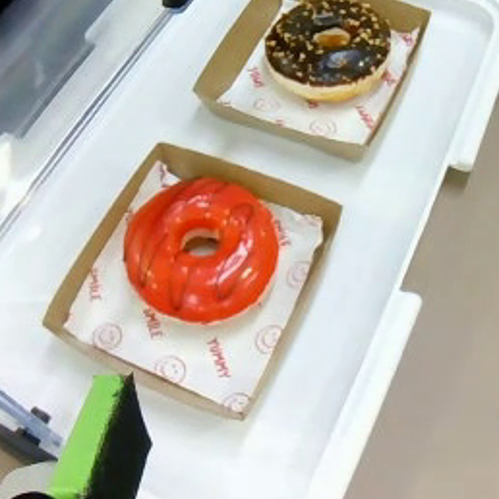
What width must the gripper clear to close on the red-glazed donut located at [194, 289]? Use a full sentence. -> The red-glazed donut located at [194, 289] is roughly 9.1 cm across.
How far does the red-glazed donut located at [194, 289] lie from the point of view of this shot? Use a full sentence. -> The estimated depth of the red-glazed donut located at [194, 289] from the camera is 39.0 cm.
